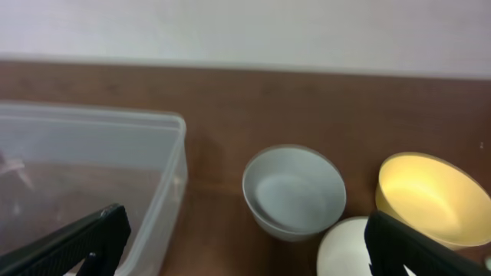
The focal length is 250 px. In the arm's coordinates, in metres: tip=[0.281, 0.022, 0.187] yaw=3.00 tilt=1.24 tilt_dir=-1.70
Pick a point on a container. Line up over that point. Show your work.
Container: pixel (292, 180)
Where the gripper would land: below the picture
Offset right in the picture ≈ 0.062 m
Offset up in the picture ≈ 0.166 m
Picture right, in the arm's axes = (cos(yaw), sin(yaw)) = (cos(3.00), sin(3.00)) = (-0.990, 0.141)
Picture up, in the arm's axes = (-sin(yaw), cos(yaw)) = (-0.141, -0.990)
Move = offset right × picture right + offset up × picture up = 0.062 × (-0.990, 0.141) + 0.166 × (-0.141, -0.990) = (-0.085, -0.156) m
Goal = tip + move = (0.281, 0.022) + (-0.085, -0.156) = (0.196, -0.134) m
Length of the move = √((-0.085)² + (-0.156)²) = 0.178 m
Lined up before moving (within 0.02 m)? 0.178 ≥ 0.02, so no
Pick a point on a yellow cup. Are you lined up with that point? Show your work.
Yellow cup: pixel (430, 195)
Where the gripper would land: below the picture
Offset right in the picture ≈ 0.243 m
Offset up in the picture ≈ 0.141 m
Picture right, in the arm's axes = (cos(yaw), sin(yaw)) = (cos(3.00), sin(3.00)) = (-0.990, 0.141)
Picture up, in the arm's axes = (-sin(yaw), cos(yaw)) = (-0.141, -0.990)
Move = offset right × picture right + offset up × picture up = 0.243 × (-0.990, 0.141) + 0.141 × (-0.141, -0.990) = (-0.260, -0.105) m
Goal = tip + move = (0.281, 0.022) + (-0.260, -0.105) = (0.021, -0.083) m
Length of the move = √((-0.260)² + (-0.105)²) = 0.280 m
Lined up (within 0.02 m)? 0.280 ≥ 0.02, so no
